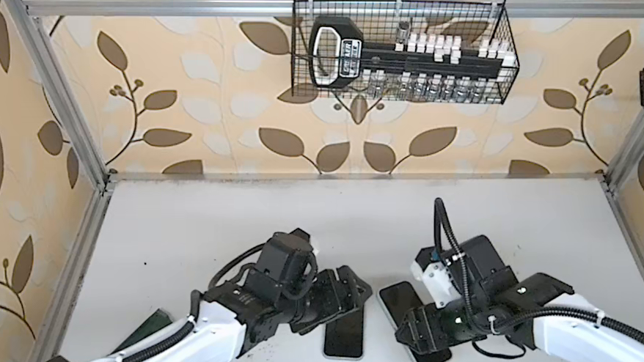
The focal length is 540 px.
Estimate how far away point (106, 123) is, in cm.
115.9
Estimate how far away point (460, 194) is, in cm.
121.0
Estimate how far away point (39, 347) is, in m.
1.02
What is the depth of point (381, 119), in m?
1.14
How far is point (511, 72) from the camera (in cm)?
84.6
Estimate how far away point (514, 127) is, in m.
1.16
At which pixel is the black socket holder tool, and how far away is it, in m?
(422, 67), 0.846 m
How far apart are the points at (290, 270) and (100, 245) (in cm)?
61.5
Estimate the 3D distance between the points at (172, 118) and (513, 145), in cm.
74.1
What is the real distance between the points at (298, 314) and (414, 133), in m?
0.60
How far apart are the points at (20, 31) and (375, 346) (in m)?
0.84
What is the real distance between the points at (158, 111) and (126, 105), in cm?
6.4
